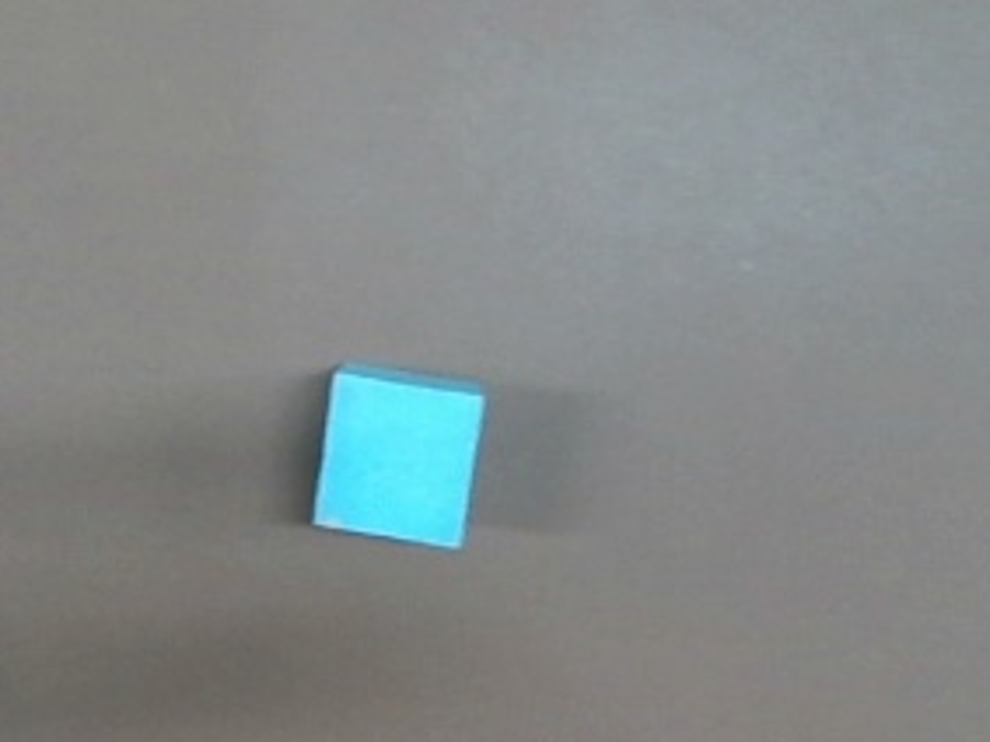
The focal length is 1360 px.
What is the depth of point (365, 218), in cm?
56.4
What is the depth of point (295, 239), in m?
0.566
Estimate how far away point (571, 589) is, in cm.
58.9
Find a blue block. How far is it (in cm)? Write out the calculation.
Position in the image: (404, 428)
Edges: (386, 538), (411, 375)
Span in the image = √((411 - 386)² + (538 - 375)²) = 165 px
Physical span ≈ 6.4 cm
Distance = focal length × physical span / span in the image = 1360 × 6.4 / 165 = 52.8 cm
